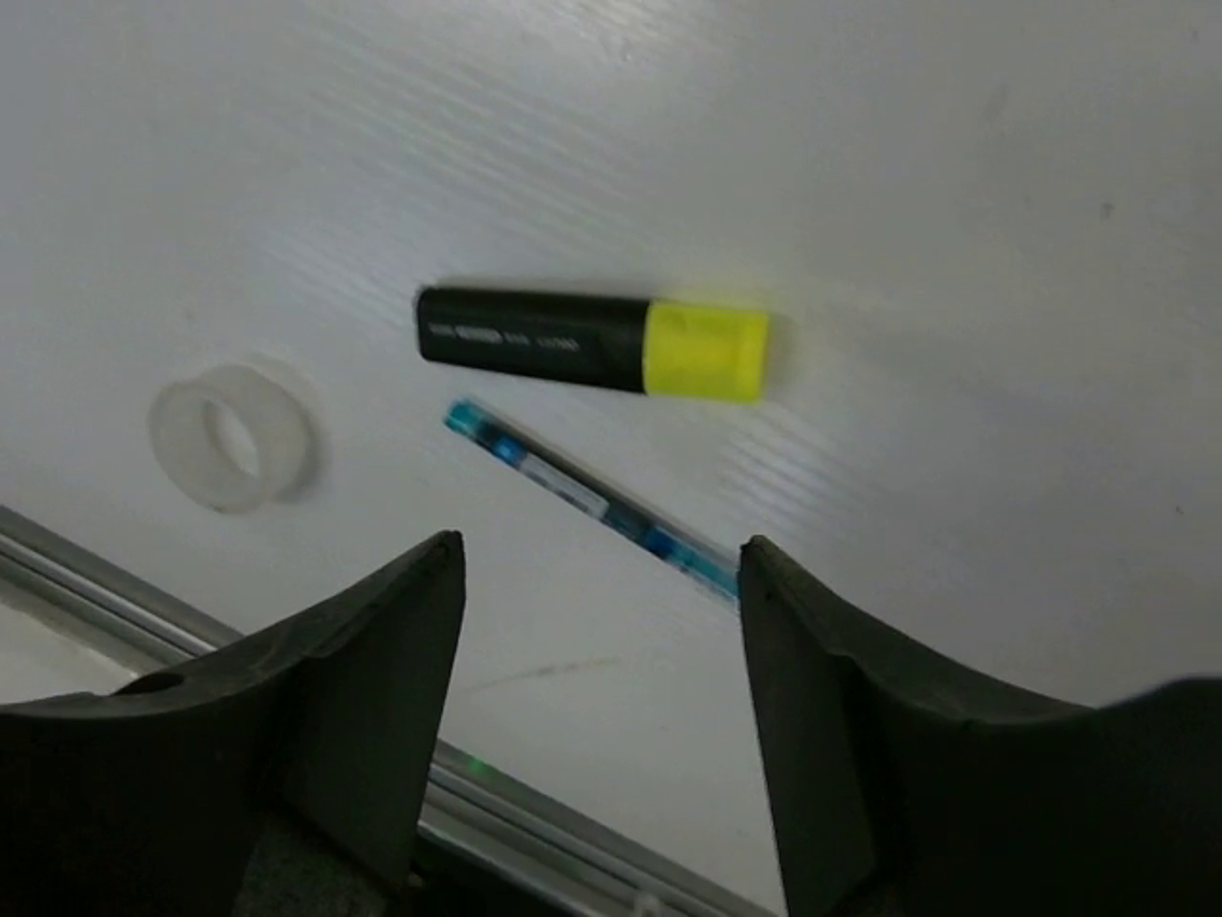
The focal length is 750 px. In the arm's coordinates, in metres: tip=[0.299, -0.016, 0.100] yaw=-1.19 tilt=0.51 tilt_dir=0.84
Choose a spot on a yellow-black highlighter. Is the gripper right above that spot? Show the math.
Yellow-black highlighter: pixel (631, 344)
Spot straight below the gripper: (679, 402)
Error right in the picture ≈ -0.012 m
Error up in the picture ≈ 0.022 m
Picture right, in the arm's axes = (cos(yaw), sin(yaw)) = (cos(-1.19), sin(-1.19)) = (0.372, -0.928)
Picture up, in the arm's axes = (-sin(yaw), cos(yaw)) = (0.928, 0.372)
Move = error right × picture right + error up × picture up = -0.012 × (0.372, -0.928) + 0.022 × (0.928, 0.372) = (0.016, 0.019) m
Goal = tip + move = (0.299, -0.016) + (0.016, 0.019) = (0.315, 0.003) m
Distance to move = √(0.016² + 0.019²) = 0.025 m
Lined up (within 0.02 m)? 0.025 ≥ 0.02, so no
